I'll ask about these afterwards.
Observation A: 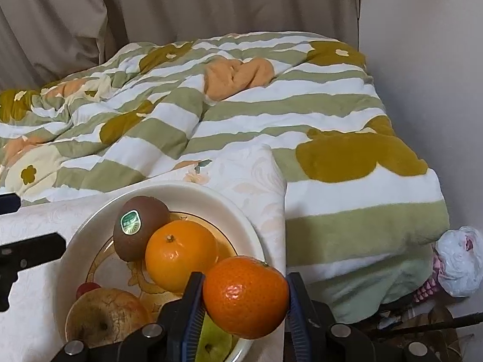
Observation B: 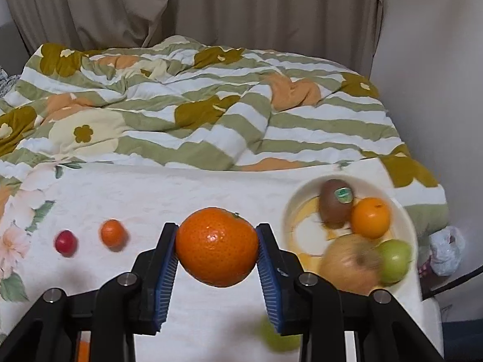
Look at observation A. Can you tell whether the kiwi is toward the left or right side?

Left

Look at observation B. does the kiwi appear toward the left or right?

Right

